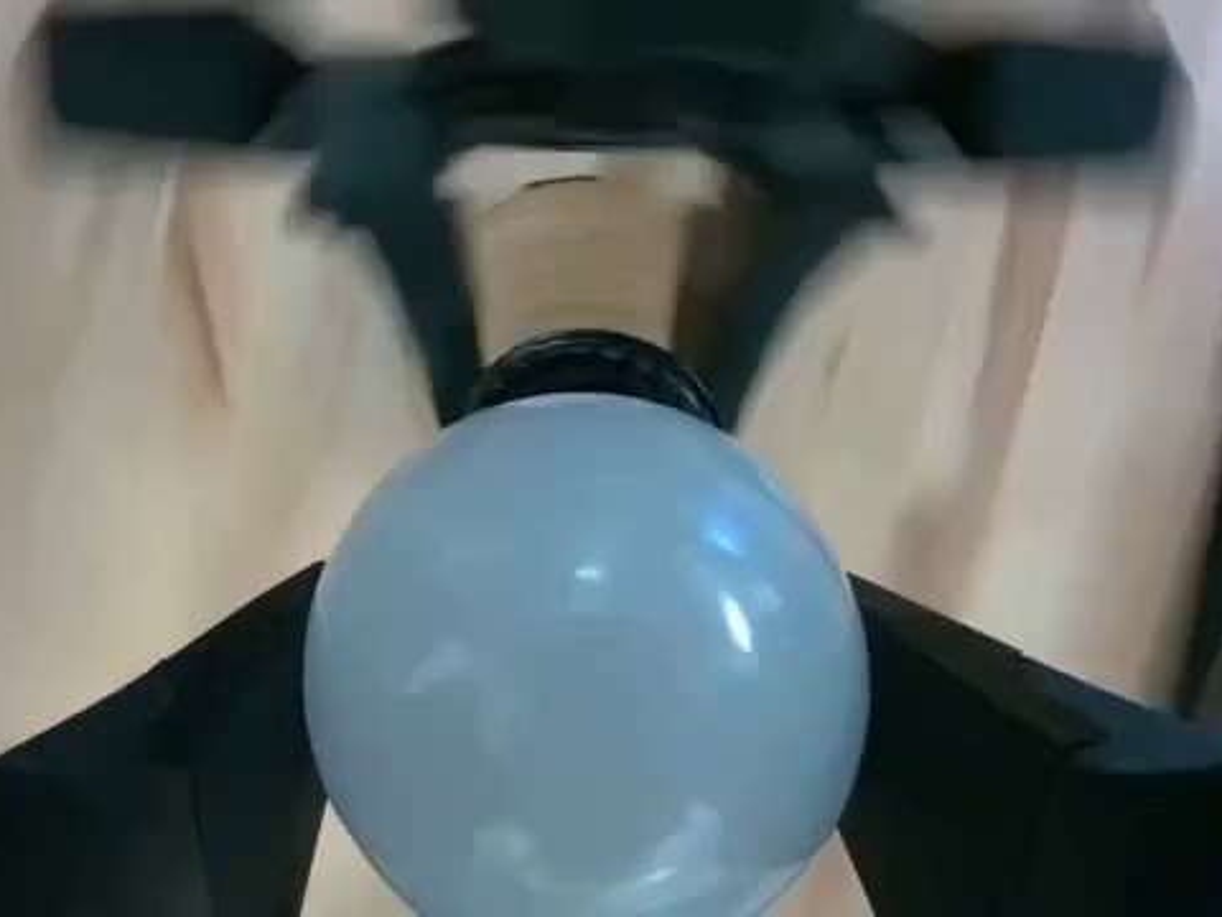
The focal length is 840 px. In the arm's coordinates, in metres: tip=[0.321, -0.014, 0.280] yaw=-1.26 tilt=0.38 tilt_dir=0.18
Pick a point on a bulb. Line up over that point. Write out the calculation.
Bulb: pixel (591, 691)
Going straight down, the gripper lands at: (591, 599)
Error right in the picture: about -0.005 m
Error up in the picture: about -0.005 m
Picture right, in the arm's axes = (cos(yaw), sin(yaw)) = (cos(-1.26), sin(-1.26)) = (0.306, -0.952)
Picture up, in the arm's axes = (-sin(yaw), cos(yaw)) = (0.952, 0.306)
Move = error right * picture right + error up * picture up = -0.005 * (0.306, -0.952) + (-0.005) * (0.952, 0.306) = (-0.006, 0.003) m
New position = tip + move = (0.321, -0.014) + (-0.006, 0.003) = (0.315, -0.011) m
Length of the move = sqrt((-0.006)^2 + 0.003^2) = 0.007 m
Lined up to begin with (within 0.02 m)? 0.007 < 0.02, so yes
